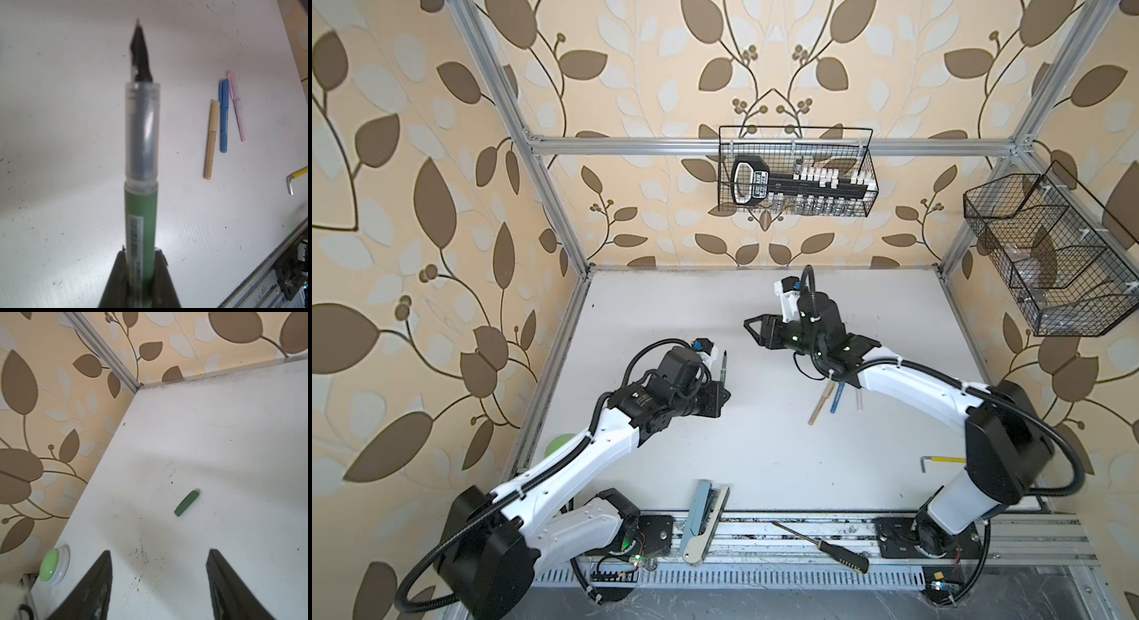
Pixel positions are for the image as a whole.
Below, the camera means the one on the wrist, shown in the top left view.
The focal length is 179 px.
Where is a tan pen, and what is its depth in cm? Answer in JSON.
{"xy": [211, 138], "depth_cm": 31.4}
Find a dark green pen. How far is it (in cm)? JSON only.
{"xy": [140, 216], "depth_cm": 6.2}
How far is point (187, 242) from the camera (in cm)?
27.1
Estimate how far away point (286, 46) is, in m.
0.51
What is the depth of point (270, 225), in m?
0.36
